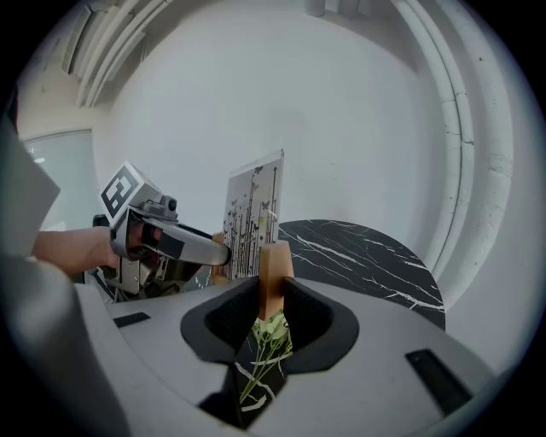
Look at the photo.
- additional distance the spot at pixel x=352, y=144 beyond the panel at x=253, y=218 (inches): 15.3
